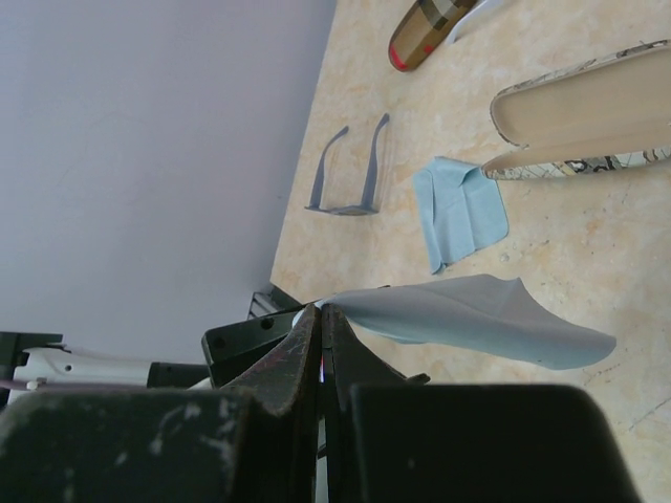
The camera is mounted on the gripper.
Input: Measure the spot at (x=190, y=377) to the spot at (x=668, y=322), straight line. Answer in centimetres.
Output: Around 36.8 centimetres
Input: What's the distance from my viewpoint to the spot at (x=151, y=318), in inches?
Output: Around 31.2 inches
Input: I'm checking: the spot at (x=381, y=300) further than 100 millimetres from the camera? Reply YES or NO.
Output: YES
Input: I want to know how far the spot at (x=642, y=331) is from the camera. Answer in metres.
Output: Around 0.297 metres
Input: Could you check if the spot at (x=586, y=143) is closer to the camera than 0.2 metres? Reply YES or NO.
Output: NO
